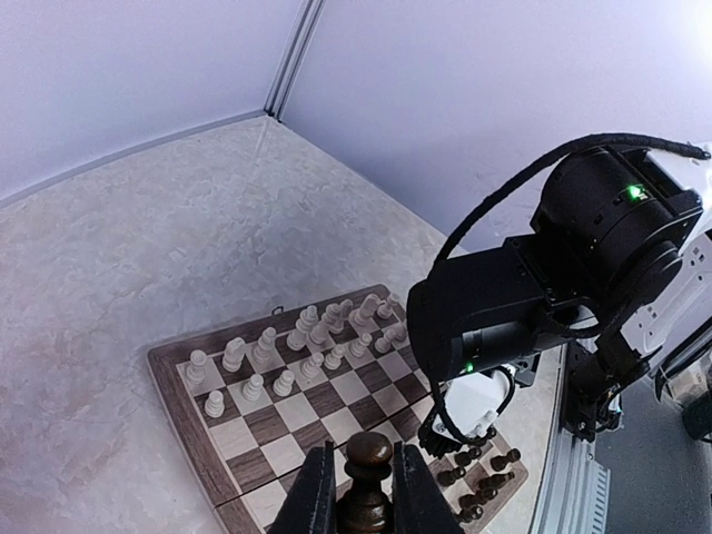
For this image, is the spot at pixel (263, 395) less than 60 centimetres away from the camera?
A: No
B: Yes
B
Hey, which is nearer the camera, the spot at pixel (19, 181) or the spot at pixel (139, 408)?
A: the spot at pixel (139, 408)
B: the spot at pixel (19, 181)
A
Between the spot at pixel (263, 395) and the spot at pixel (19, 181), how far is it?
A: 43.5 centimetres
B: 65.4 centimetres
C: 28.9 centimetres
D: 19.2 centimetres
A
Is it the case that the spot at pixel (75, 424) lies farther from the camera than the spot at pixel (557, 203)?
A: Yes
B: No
A
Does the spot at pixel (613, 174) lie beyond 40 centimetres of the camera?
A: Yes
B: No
B
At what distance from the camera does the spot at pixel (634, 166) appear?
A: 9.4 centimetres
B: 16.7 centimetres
B
